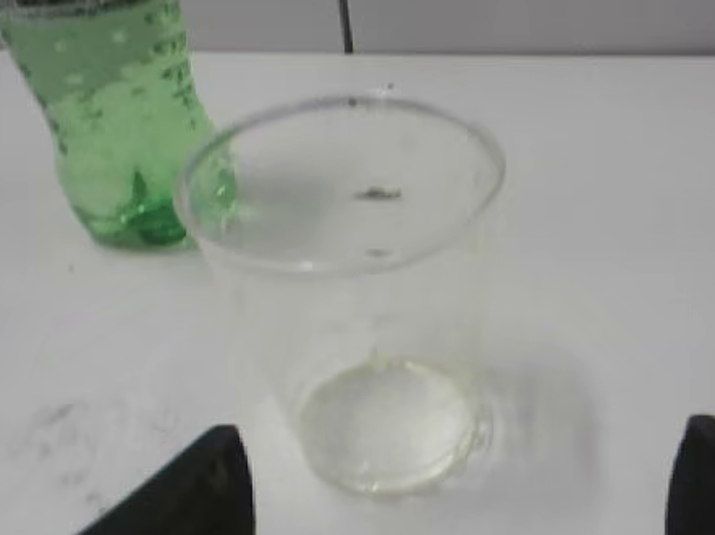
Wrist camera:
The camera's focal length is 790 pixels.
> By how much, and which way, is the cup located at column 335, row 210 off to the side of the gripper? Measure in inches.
1.3 inches to the left
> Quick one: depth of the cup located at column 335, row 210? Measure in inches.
8.8 inches
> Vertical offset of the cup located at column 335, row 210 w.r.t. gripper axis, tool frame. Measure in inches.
0.4 inches up
